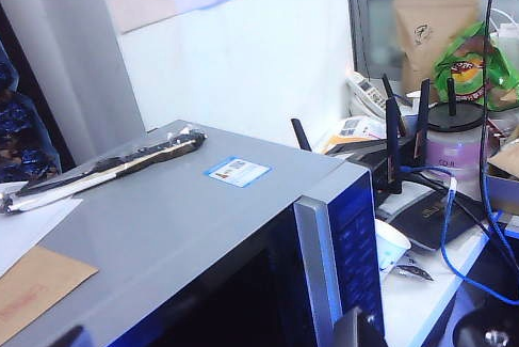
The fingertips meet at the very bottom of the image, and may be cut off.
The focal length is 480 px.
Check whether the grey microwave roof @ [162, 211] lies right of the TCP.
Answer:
No.
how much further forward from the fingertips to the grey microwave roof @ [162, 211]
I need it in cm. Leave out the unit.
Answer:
31.1
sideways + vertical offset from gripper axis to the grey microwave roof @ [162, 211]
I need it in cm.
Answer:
left 14.7 / down 21.1
